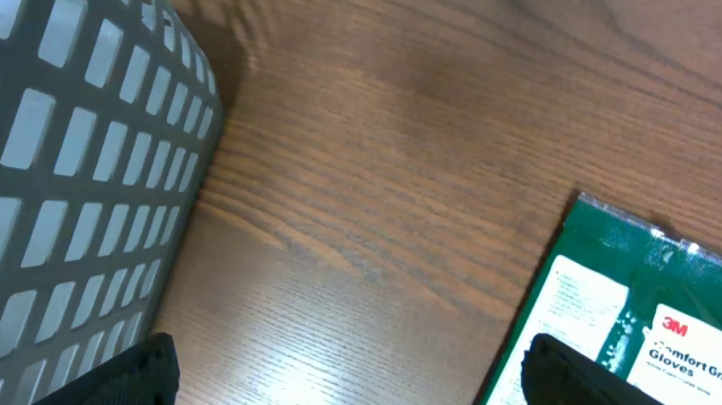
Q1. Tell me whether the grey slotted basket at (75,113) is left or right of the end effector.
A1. Left, as far as I can tell.

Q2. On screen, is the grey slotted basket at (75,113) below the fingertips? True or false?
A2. False.

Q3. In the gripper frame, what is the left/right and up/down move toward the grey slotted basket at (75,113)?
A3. Move the gripper 10.0 centimeters left and 3.4 centimeters up.

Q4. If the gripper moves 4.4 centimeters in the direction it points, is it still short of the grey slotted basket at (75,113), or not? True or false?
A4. true

